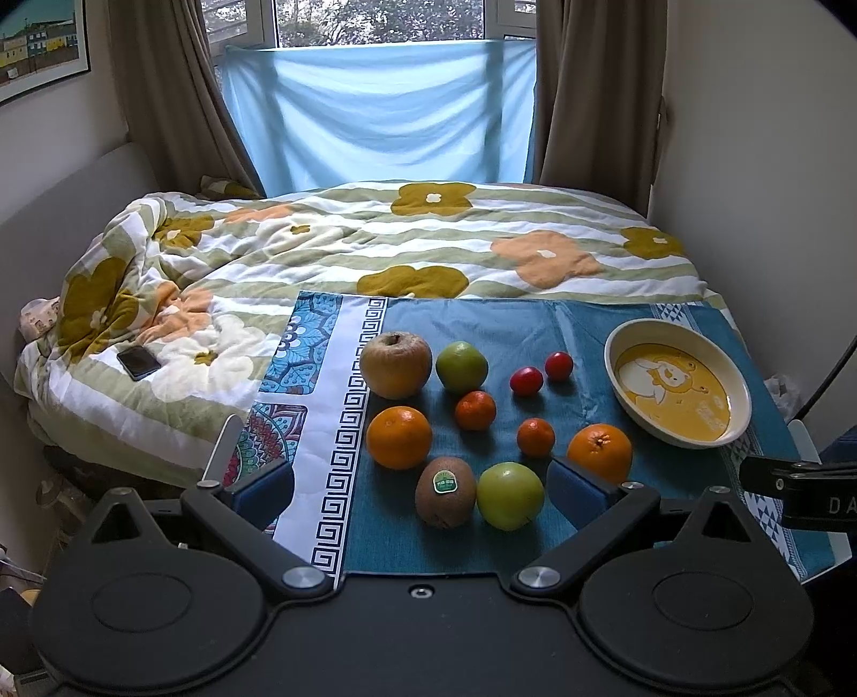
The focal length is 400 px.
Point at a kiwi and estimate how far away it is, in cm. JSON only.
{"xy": [444, 499], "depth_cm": 30.2}
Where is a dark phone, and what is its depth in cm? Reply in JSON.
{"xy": [135, 359], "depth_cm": 75.8}
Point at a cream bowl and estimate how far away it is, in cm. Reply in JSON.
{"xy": [635, 332], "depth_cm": 45.6}
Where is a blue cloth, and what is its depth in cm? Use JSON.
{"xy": [322, 117], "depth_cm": 139.5}
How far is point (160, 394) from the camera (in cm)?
66.9
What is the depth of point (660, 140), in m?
1.186
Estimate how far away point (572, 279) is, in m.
0.930
